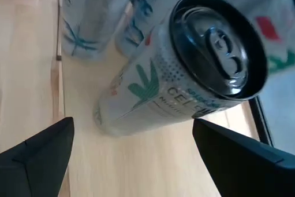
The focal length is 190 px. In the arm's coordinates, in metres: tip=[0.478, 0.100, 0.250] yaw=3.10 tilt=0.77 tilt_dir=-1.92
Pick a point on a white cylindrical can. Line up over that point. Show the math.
White cylindrical can: at (180, 75)
Where the gripper would land: (101, 142)
Gap right in the picture ≈ 0.010 m
Gap up in the picture ≈ 0.018 m
Picture right, in the arm's axes = (cos(yaw), sin(yaw)) = (cos(3.10), sin(3.10)) = (-0.999, 0.042)
Picture up, in the arm's axes = (-sin(yaw), cos(yaw)) = (-0.042, -0.999)
Move = gap right × picture right + gap up × picture up = 0.010 × (-0.999, 0.042) + 0.018 × (-0.042, -0.999) = (-0.011, -0.018) m
Goal = tip + move = (0.478, 0.100) + (-0.011, -0.018) = (0.467, 0.082) m
Length of the move = √((-0.011)² + (-0.018)²) = 0.021 m
Already lined up (within 0.02 m)? 0.021 ≥ 0.02, so no
